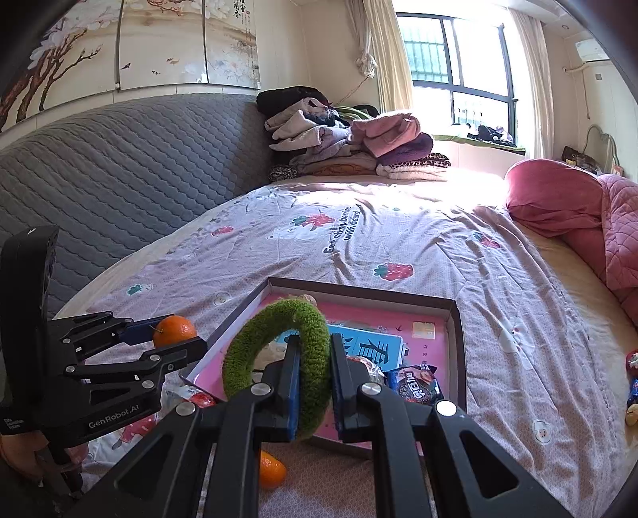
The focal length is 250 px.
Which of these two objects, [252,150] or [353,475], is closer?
[353,475]

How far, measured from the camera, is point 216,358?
0.973 ft

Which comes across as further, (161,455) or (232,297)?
(232,297)

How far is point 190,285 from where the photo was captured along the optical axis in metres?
0.46

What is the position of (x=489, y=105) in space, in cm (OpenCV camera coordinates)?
(230.0, -231.4, 200.4)

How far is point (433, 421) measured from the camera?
6.4cm

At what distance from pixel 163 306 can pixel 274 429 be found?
17.38 inches

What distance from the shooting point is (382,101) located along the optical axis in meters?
2.01

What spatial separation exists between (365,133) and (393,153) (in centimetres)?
18.6

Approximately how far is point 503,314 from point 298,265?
381mm

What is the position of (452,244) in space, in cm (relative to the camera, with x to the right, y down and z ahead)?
(30.6, -7.9, 48.8)

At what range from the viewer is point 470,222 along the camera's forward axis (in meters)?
0.54

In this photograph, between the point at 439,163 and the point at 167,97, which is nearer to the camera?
the point at 167,97

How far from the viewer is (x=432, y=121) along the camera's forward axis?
7.984ft

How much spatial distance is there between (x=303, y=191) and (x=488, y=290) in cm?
74.5

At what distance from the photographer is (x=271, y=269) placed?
1.549ft

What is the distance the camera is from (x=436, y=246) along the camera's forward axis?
483mm

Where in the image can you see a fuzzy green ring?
(315,339)
